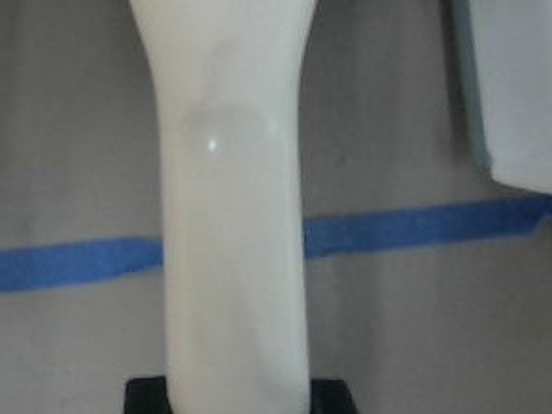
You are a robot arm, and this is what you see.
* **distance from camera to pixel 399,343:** 0.22 metres
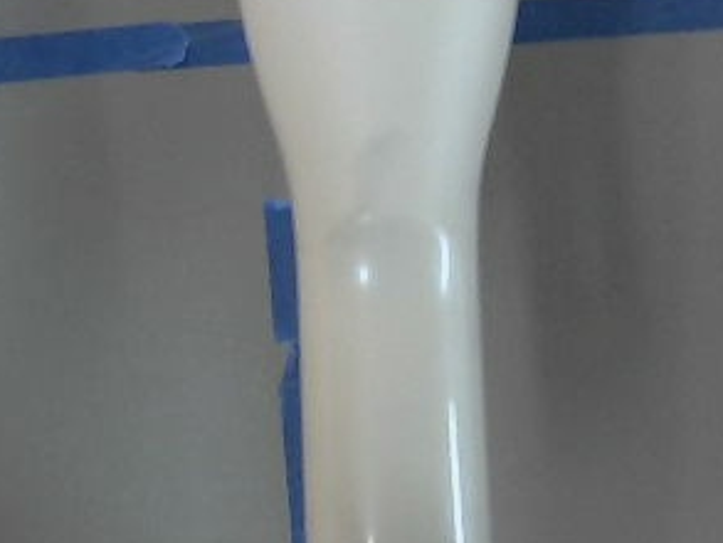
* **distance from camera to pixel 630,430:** 0.28 metres
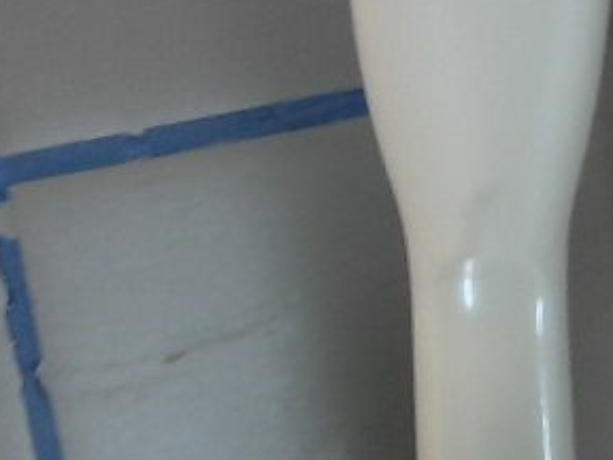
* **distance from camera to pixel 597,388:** 0.34 metres
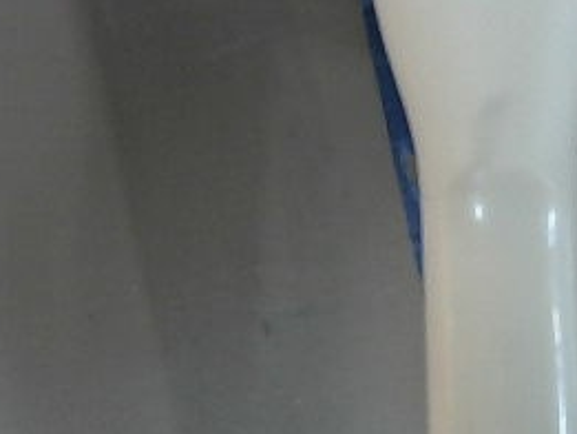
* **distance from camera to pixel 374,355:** 0.21 metres
